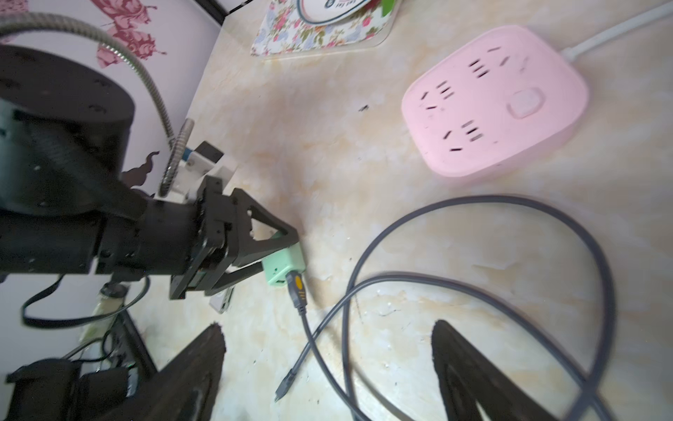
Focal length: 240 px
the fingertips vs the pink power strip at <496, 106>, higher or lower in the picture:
lower
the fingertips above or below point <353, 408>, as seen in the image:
above
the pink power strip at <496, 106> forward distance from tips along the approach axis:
11.1 cm
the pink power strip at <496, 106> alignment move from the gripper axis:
right 11.5 cm, up 7.1 cm
